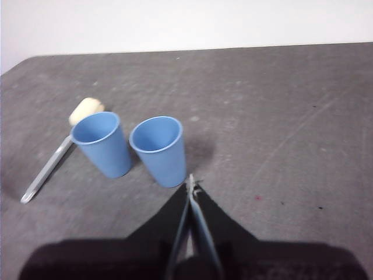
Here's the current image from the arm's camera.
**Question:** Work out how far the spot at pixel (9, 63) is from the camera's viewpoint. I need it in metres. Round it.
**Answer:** 1.03 metres

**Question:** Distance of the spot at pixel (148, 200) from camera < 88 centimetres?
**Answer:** yes

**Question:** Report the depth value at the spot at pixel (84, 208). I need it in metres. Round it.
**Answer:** 0.46 metres

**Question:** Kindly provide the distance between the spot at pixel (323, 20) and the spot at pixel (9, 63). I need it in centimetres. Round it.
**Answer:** 111 centimetres

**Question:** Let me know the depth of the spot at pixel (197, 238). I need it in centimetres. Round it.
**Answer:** 10 centimetres

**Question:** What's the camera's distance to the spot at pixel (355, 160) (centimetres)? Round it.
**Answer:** 43 centimetres

